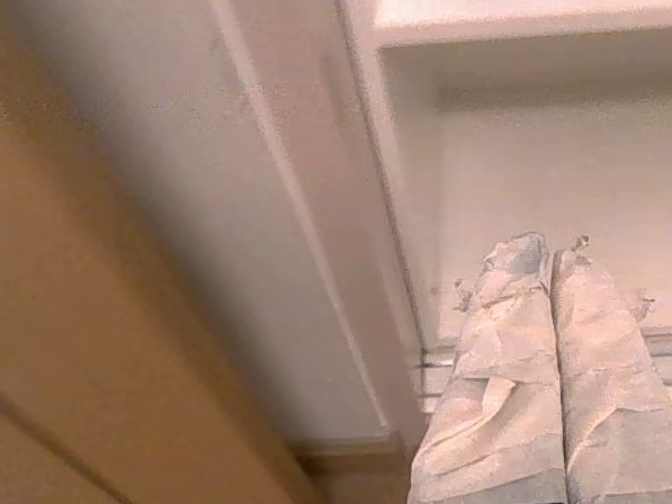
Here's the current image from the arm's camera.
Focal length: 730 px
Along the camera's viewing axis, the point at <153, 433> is 0.606 metres out.
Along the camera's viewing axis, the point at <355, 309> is 0.670 metres out.
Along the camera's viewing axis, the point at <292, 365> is 0.739 metres out.
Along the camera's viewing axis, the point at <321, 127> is 0.509 metres out.
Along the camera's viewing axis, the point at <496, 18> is 0.548 metres out.
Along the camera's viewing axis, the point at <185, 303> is 0.530 metres out.
